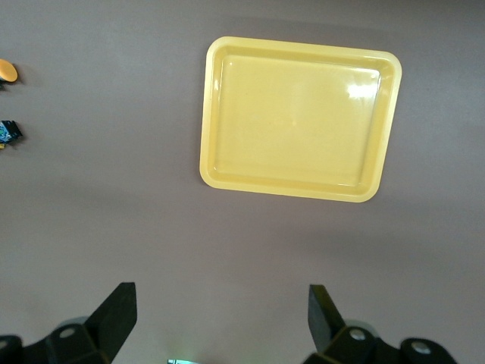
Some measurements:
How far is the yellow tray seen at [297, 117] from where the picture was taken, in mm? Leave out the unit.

543

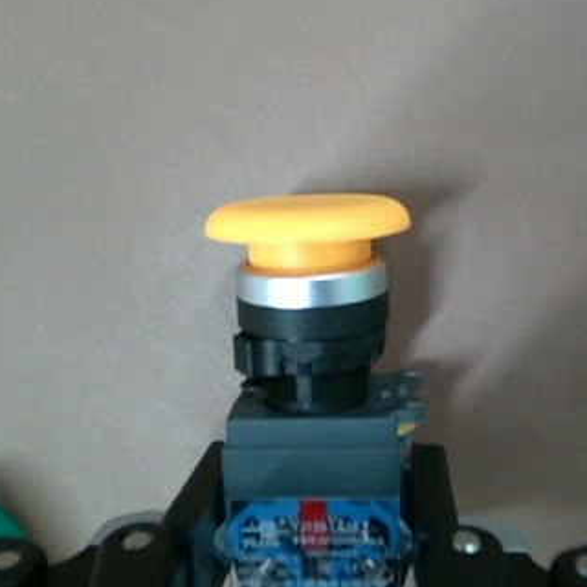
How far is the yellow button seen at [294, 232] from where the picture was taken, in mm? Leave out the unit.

129

